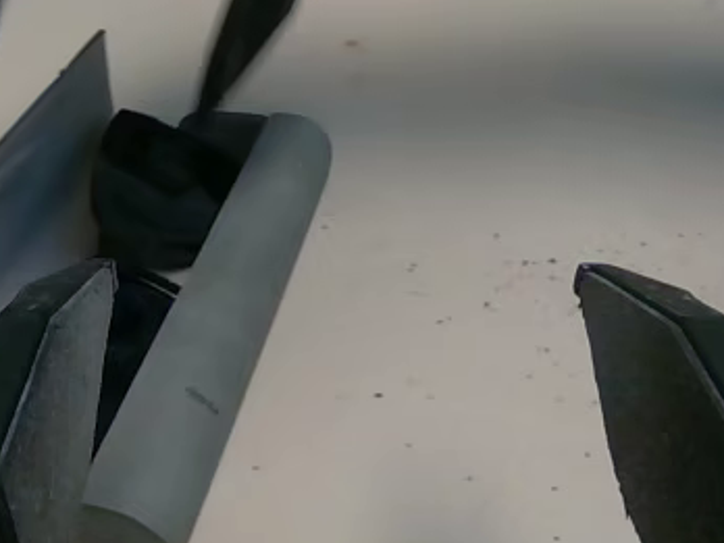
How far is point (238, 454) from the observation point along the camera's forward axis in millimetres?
208

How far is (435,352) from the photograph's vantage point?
0.230 metres

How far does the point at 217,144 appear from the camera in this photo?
0.878 feet

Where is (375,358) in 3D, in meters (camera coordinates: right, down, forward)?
(0.003, 0.024, 0.229)

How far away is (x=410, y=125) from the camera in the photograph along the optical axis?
0.308 metres

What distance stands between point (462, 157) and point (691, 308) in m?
0.195

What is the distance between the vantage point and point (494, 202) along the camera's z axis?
0.274 metres

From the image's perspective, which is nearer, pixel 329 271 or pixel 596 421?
pixel 596 421

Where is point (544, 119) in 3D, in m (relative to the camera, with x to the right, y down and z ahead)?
(0.067, -0.057, 0.307)

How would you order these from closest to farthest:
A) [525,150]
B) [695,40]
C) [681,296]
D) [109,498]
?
[681,296] → [109,498] → [525,150] → [695,40]

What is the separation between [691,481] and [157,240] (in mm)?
183

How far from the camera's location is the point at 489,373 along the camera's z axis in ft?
0.736

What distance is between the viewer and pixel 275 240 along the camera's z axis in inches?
9.61

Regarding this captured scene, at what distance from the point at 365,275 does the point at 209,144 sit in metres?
0.070

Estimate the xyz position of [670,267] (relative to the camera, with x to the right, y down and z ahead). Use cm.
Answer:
(9.0, -0.2, 25.1)

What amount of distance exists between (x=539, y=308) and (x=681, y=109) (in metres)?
0.119

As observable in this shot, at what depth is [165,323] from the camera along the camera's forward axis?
0.681ft

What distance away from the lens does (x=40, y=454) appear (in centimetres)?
8.5

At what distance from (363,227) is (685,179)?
0.108 meters

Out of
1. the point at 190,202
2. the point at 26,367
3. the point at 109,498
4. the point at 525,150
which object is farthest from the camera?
the point at 525,150

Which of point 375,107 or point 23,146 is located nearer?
point 23,146

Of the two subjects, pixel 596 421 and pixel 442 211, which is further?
pixel 442 211

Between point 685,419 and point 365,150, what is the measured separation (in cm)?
21.5
